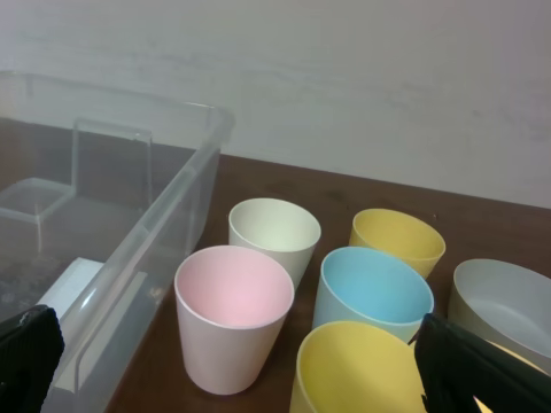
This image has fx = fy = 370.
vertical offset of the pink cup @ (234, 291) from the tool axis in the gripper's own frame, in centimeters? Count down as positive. 10.7
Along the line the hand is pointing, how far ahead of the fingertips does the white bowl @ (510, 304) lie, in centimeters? 22.2
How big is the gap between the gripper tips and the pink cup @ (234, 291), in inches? 7.5
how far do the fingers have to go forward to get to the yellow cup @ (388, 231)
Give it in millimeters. 239
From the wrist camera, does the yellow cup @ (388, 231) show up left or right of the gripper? right
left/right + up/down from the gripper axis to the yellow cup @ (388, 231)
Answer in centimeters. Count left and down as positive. -14.5, 9.7
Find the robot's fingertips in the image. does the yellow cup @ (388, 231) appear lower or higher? higher
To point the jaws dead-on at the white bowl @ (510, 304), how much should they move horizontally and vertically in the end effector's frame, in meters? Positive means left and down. -0.273, 0.171
